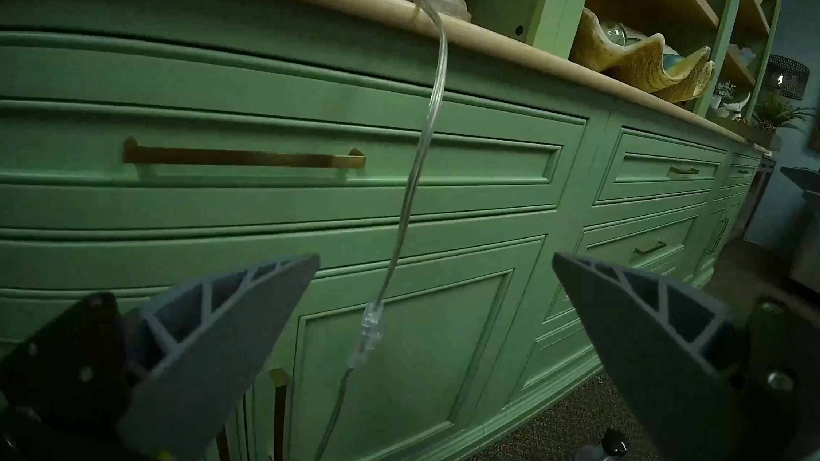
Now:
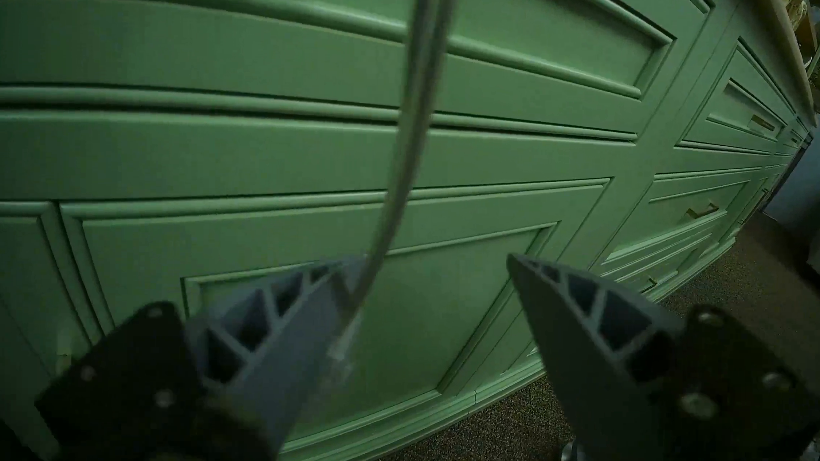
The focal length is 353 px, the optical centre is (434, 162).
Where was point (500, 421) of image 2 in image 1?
[508, 452]
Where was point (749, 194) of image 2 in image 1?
[707, 226]
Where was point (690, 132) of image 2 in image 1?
[603, 194]
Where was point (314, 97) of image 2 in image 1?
[365, 217]
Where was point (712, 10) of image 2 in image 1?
[588, 120]
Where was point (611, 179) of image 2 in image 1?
[546, 235]
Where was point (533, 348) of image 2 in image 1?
[526, 381]
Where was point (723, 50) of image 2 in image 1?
[609, 138]
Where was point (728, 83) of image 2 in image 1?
[625, 155]
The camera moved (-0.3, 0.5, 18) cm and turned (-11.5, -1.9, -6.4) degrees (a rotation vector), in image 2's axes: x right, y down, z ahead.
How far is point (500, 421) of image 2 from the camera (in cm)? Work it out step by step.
Same point in image 1: (508, 452)
Lens distortion: too large to triangulate
Depth by eye ≈ 63.4 cm
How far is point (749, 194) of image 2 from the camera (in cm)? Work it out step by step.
Same point in image 1: (707, 226)
Lens distortion: too large to triangulate
Depth by eye ≈ 104.7 cm
